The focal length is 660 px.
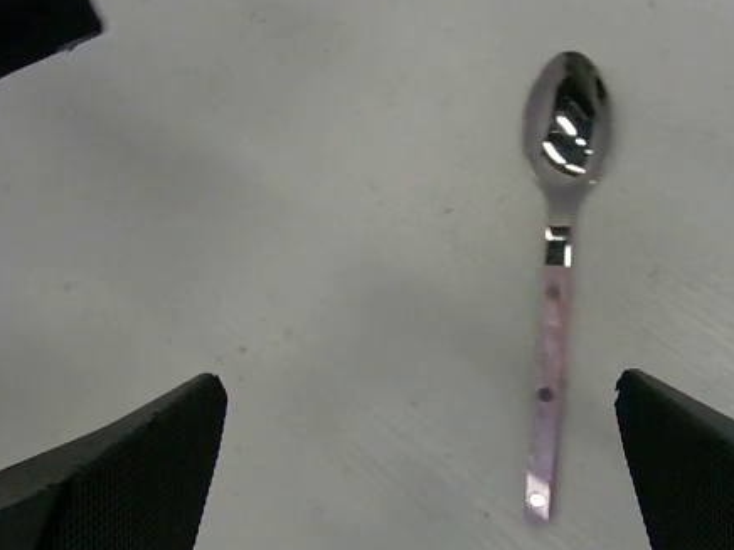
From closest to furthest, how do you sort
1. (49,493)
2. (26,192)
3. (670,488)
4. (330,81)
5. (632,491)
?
(49,493) < (670,488) < (632,491) < (330,81) < (26,192)

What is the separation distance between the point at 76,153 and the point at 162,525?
1.235ft

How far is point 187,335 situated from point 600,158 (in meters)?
0.239

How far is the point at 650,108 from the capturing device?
11.67 inches

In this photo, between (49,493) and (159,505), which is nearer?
(49,493)

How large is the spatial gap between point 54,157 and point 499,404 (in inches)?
12.96

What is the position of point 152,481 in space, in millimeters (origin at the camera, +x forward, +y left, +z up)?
(112, 35, -34)

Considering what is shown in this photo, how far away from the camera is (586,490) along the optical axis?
0.279m

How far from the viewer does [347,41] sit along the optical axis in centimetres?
37.1

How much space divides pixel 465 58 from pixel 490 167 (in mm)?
62

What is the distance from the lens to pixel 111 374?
39.7cm

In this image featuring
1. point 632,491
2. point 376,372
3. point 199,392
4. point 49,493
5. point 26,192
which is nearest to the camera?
point 49,493

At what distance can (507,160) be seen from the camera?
321mm

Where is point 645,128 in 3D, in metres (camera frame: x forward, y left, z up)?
(0.296, -0.128, 0.068)

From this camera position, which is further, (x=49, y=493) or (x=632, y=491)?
(x=632, y=491)

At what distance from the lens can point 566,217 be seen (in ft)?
0.997

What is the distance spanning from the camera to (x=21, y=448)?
41.6cm

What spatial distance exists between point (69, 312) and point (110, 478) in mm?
351

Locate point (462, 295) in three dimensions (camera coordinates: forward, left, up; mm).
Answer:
(318, -46, -10)

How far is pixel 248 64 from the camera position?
396 mm

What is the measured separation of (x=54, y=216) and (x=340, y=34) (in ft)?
0.712

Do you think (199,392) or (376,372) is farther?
(376,372)

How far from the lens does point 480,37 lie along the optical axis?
33.8 centimetres
